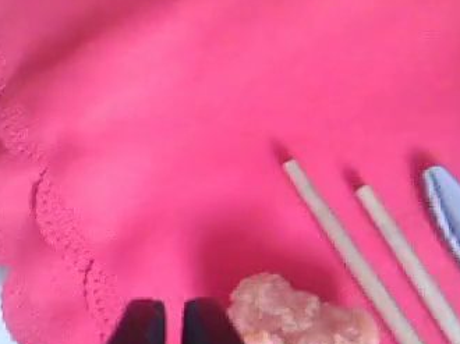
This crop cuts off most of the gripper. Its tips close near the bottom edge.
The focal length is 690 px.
Please report the distance between the fingertips and the chopsticks near x=382, y=294. roughly 4.6 inches
